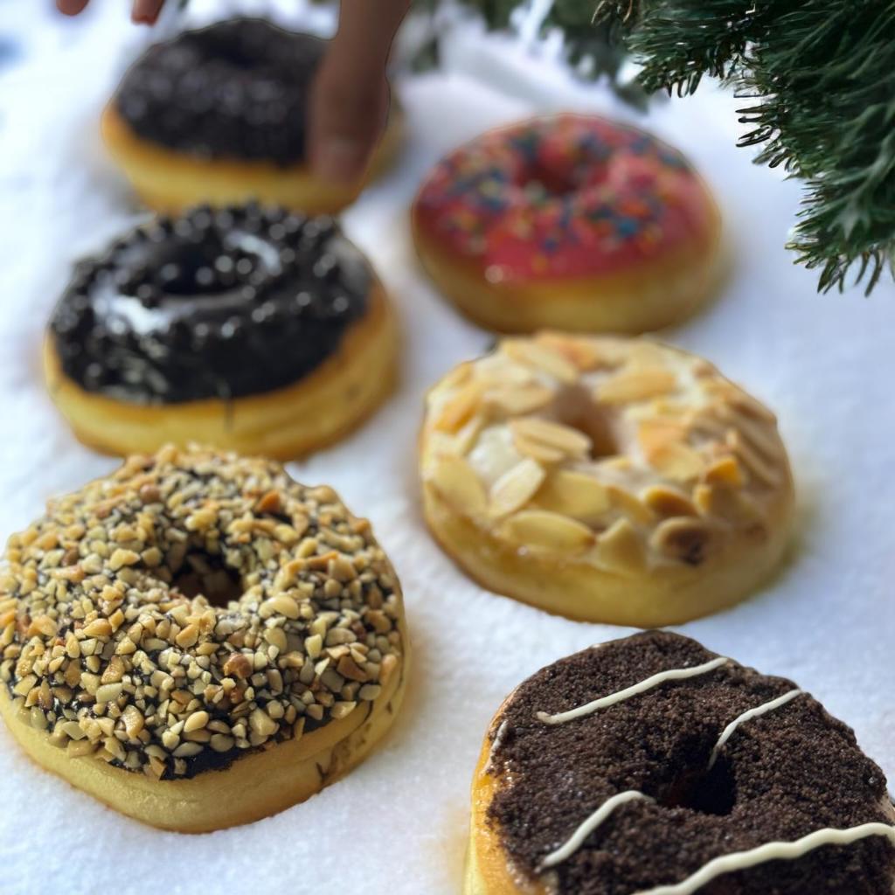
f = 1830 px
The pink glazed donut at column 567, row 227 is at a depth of 516 millimetres.
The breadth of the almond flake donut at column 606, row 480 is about 92 millimetres.
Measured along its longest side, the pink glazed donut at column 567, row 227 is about 87 millimetres.
